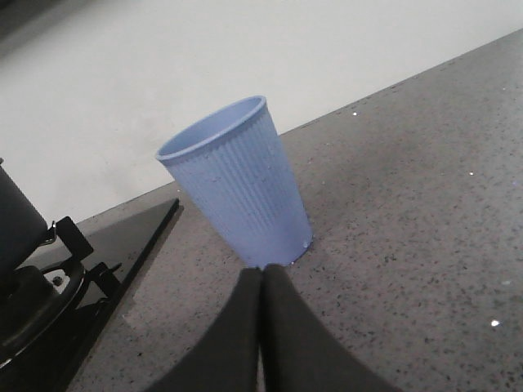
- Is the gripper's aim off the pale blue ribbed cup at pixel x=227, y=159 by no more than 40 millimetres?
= Yes
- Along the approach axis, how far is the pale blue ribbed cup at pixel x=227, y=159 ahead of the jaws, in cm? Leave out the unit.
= 13.0
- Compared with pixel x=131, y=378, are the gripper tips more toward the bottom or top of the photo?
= Top
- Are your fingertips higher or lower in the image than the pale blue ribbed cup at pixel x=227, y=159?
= Lower
